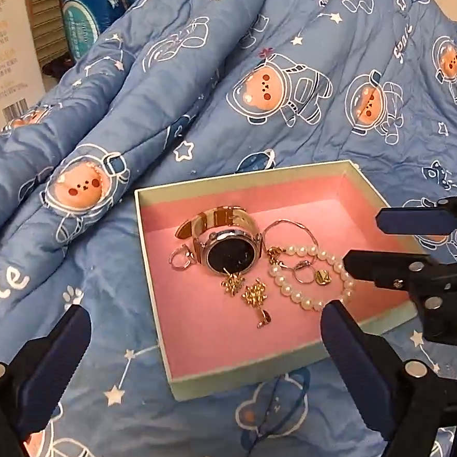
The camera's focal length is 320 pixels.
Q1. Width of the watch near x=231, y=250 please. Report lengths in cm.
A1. 7.0

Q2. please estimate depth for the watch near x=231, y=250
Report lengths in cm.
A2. 22.9

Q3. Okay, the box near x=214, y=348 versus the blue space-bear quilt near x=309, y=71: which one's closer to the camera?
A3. box

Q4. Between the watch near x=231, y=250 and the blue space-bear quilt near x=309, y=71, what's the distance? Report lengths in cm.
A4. 20.4

